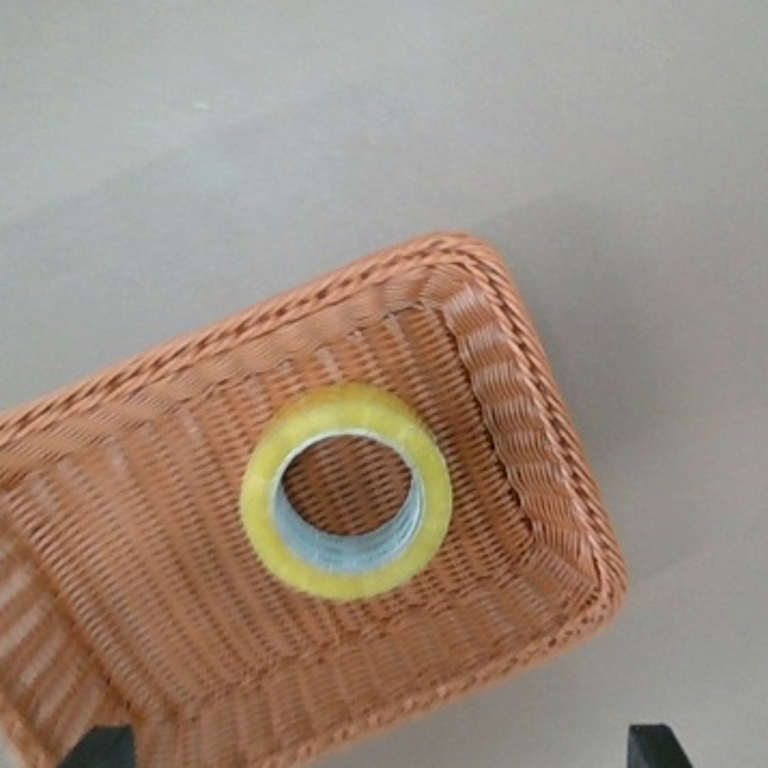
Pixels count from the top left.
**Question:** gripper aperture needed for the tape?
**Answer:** roughly 110 millimetres

